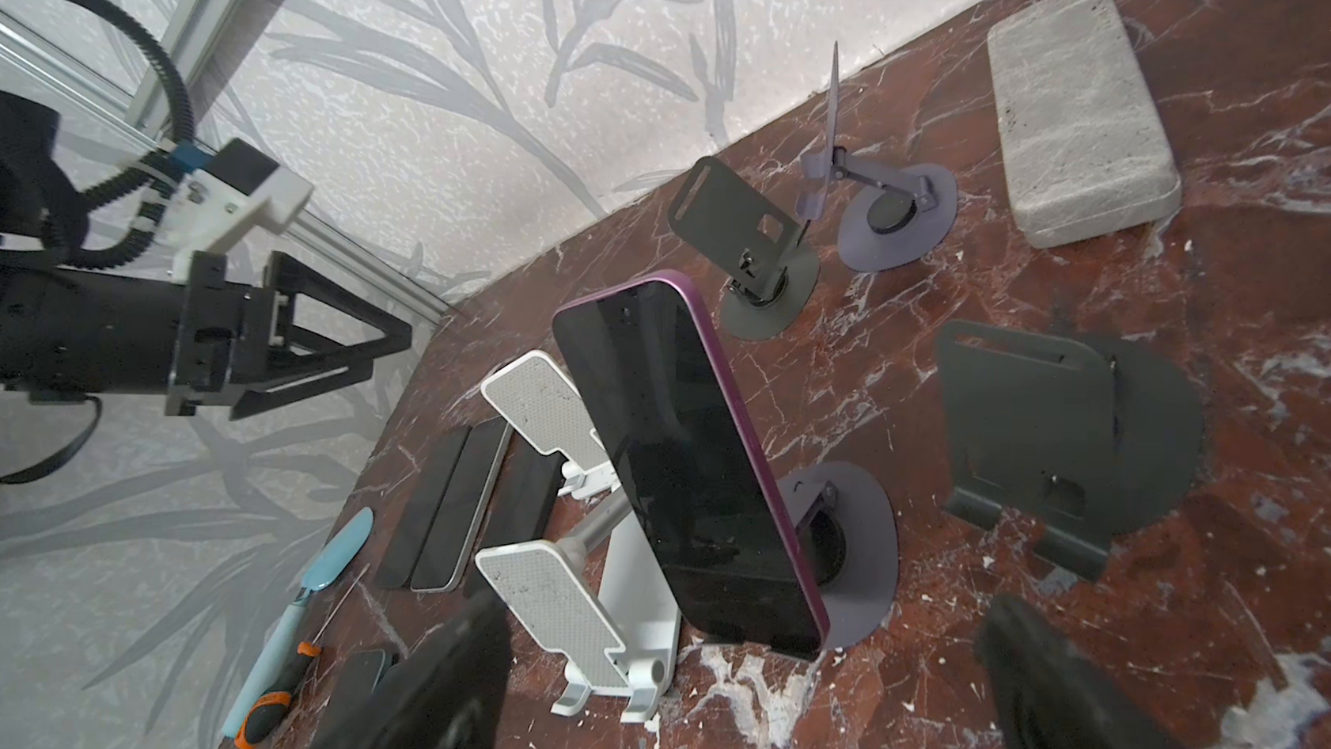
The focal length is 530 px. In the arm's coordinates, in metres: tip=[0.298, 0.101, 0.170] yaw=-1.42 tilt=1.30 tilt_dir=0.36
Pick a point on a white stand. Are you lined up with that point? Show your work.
White stand: pixel (612, 633)
Going straight down, the gripper lands at: (1011, 743)
Gap right in the picture ~ -0.153 m
Gap up in the picture ~ 0.044 m
Picture right, in the arm's axes = (cos(yaw), sin(yaw)) = (cos(-1.42), sin(-1.42)) = (0.150, -0.989)
Picture up, in the arm's axes = (-sin(yaw), cos(yaw)) = (0.989, 0.150)
Move = gap right * picture right + gap up * picture up = -0.153 * (0.150, -0.989) + 0.044 * (0.989, 0.150) = (0.021, 0.158) m
New position = tip + move = (0.298, 0.101) + (0.021, 0.158) = (0.319, 0.259) m
Distance to move = sqrt(0.021**2 + 0.158**2) = 0.159 m
Lined up (within 0.02 m)? 0.159 >= 0.02, so no
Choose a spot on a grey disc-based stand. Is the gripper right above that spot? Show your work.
Grey disc-based stand: pixel (1071, 415)
Going straight down, the gripper lands at: (1011, 743)
Gap right in the picture ~ 0.061 m
Gap up in the picture ~ 0.071 m
Picture right, in the arm's axes = (cos(yaw), sin(yaw)) = (cos(-1.42), sin(-1.42)) = (0.150, -0.989)
Picture up, in the arm's axes = (-sin(yaw), cos(yaw)) = (0.989, 0.150)
Move = gap right * picture right + gap up * picture up = 0.061 * (0.150, -0.989) + 0.071 * (0.989, 0.150) = (0.079, -0.050) m
New position = tip + move = (0.298, 0.101) + (0.079, -0.050) = (0.377, 0.051) m
Distance to move = sqrt(0.079**2 + (-0.050)**2) = 0.093 m
Lined up (within 0.02 m)? 0.093 >= 0.02, so no
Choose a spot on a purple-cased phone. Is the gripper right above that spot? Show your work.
Purple-cased phone: pixel (676, 279)
Going straight down, the gripper lands at: (1011, 743)
Gap right in the picture ~ -0.025 m
Gap up in the picture ~ 0.096 m
Picture right, in the arm's axes = (cos(yaw), sin(yaw)) = (cos(-1.42), sin(-1.42)) = (0.150, -0.989)
Picture up, in the arm's axes = (-sin(yaw), cos(yaw)) = (0.989, 0.150)
Move = gap right * picture right + gap up * picture up = -0.025 * (0.150, -0.989) + 0.096 * (0.989, 0.150) = (0.091, 0.039) m
New position = tip + move = (0.298, 0.101) + (0.091, 0.039) = (0.389, 0.140) m
Distance to move = sqrt(0.091**2 + 0.039**2) = 0.099 m
Lined up (within 0.02 m)? 0.099 >= 0.02, so no
